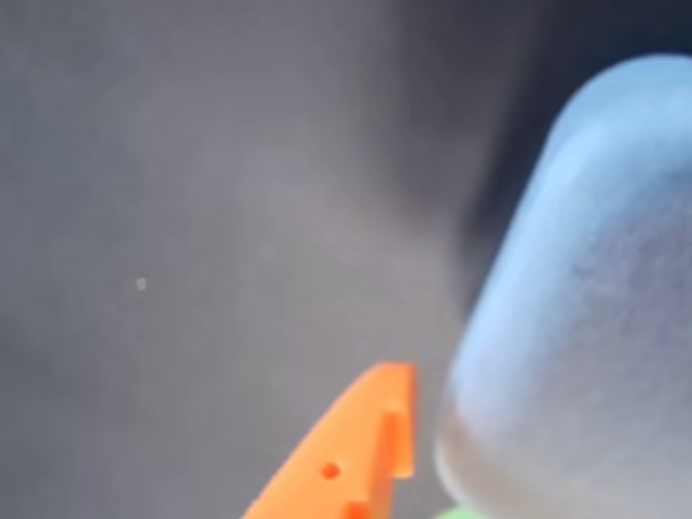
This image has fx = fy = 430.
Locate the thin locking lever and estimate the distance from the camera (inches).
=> No thin locking lever in view, so I can't say.
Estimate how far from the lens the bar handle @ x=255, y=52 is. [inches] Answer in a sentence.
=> I don't see any bar handle in this image.
